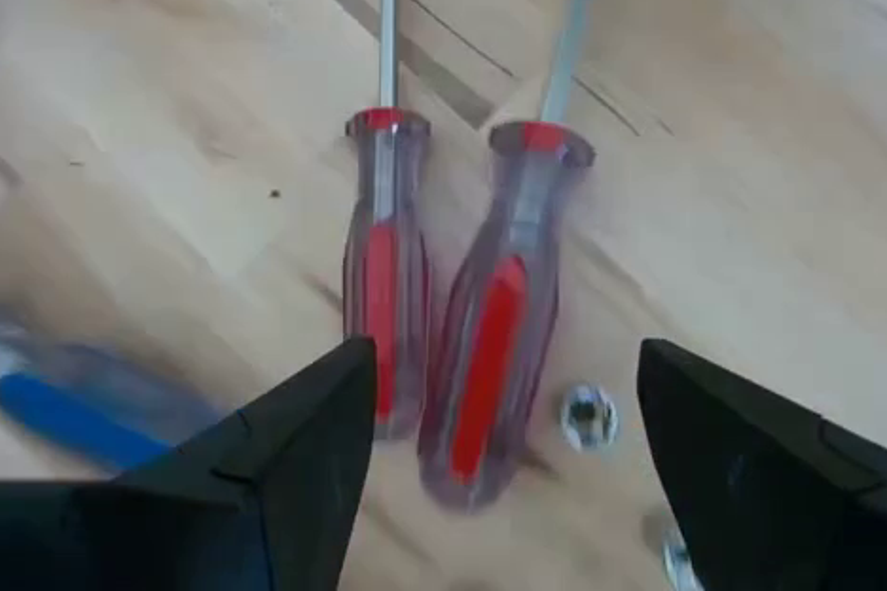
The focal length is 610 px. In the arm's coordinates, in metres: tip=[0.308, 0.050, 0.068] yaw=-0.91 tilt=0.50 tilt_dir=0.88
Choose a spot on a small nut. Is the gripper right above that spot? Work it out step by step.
Small nut: pixel (586, 415)
Where the gripper would land: (515, 350)
Gap right in the picture ≈ 0.019 m
Gap up in the picture ≈ -0.018 m
Picture right, in the arm's axes = (cos(yaw), sin(yaw)) = (cos(-0.91), sin(-0.91)) = (0.614, -0.790)
Picture up, in the arm's axes = (-sin(yaw), cos(yaw)) = (0.790, 0.614)
Move = gap right × picture right + gap up × picture up = 0.019 × (0.614, -0.790) + (-0.018) × (0.790, 0.614) = (-0.003, -0.026) m
Target = tip + move = (0.308, 0.050) + (-0.003, -0.026) = (0.305, 0.024) m
Length of the move = √((-0.003)² + (-0.026)²) = 0.026 m
Lined up (within 0.02 m)? 0.026 ≥ 0.02, so no
